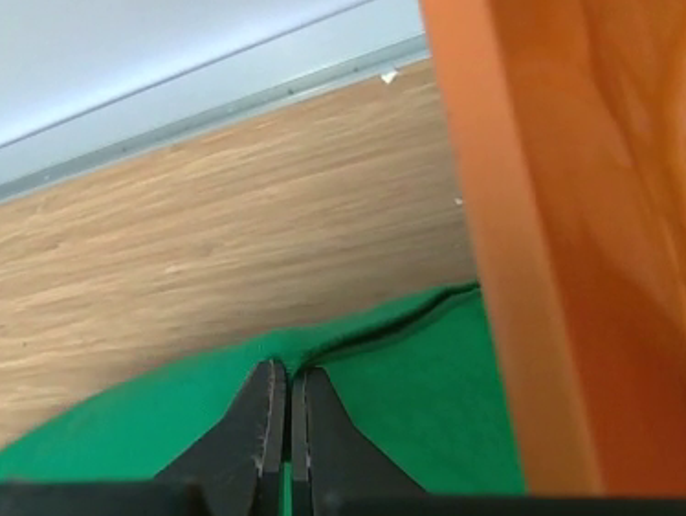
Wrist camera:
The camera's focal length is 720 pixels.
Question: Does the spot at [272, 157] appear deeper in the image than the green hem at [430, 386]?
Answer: Yes

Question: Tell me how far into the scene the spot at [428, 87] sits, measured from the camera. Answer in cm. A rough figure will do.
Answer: About 27 centimetres from the camera.

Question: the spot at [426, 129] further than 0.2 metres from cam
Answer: Yes

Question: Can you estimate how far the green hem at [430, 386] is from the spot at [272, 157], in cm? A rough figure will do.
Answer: 12 centimetres or so.

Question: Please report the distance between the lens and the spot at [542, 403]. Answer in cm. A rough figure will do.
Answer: 9 centimetres.

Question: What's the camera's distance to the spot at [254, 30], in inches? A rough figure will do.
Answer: 12 inches, roughly.

